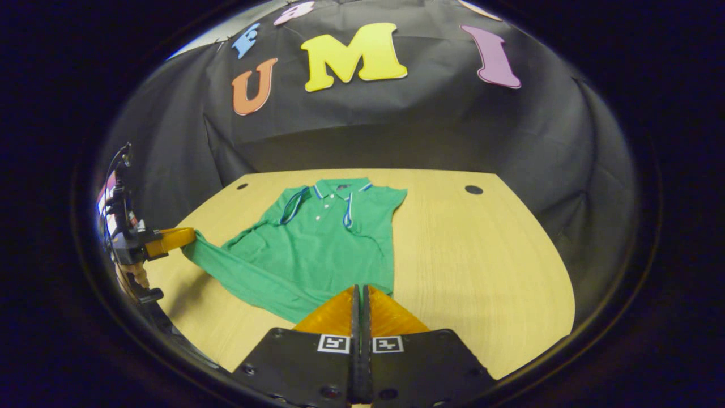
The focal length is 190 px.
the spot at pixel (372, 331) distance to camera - 77 millimeters
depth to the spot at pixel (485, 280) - 213 millimeters
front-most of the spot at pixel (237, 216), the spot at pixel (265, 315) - The spot at pixel (265, 315)
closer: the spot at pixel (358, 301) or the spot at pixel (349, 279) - The spot at pixel (358, 301)
